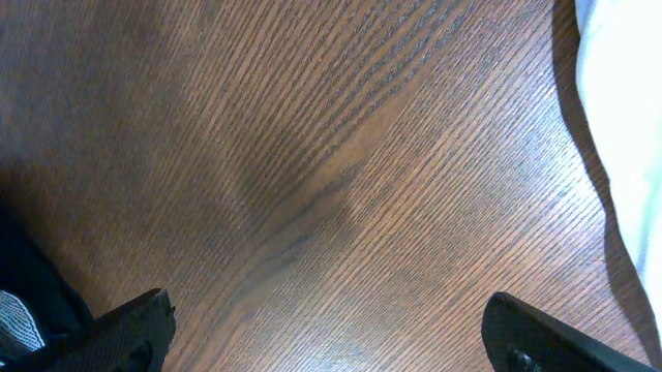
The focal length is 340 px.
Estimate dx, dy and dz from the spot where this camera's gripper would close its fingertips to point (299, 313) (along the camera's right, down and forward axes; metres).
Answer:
(-0.015, 0.032, 0.080)

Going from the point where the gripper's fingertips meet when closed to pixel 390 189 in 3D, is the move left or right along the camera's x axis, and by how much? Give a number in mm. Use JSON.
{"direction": "right", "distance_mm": 28}

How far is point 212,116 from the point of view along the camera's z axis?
0.501 ft

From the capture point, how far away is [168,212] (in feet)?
0.557

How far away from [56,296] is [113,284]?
3.8cm

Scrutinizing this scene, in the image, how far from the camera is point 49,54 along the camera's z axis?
156mm

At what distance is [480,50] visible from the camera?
130 mm

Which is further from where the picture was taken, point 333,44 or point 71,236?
point 71,236

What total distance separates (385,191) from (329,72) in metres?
0.057

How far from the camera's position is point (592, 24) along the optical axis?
0.120 metres

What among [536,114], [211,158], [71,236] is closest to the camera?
[536,114]

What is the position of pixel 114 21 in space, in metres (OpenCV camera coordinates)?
(-0.095, -0.073, 0.148)

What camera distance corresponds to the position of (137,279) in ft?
0.604

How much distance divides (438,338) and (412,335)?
0.042ft

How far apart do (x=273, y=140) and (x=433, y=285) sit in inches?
4.01

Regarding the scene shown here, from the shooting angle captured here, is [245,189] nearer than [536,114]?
No

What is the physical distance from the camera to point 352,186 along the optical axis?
0.499 ft

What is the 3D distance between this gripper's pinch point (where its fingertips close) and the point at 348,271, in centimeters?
7.0

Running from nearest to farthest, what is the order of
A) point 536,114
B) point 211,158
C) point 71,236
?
point 536,114
point 211,158
point 71,236

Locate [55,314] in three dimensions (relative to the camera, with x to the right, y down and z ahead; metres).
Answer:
(-0.161, 0.077, 0.196)

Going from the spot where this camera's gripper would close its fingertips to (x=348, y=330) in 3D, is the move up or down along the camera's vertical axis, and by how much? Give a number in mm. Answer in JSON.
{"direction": "down", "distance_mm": 40}

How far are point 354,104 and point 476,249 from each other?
0.279ft

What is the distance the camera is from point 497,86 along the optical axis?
0.435ft

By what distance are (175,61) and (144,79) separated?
0.018 meters

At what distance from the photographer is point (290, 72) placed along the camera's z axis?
0.143 metres

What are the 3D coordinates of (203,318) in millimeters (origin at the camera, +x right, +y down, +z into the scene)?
(-69, 74, 185)

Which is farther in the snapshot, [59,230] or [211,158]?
[59,230]
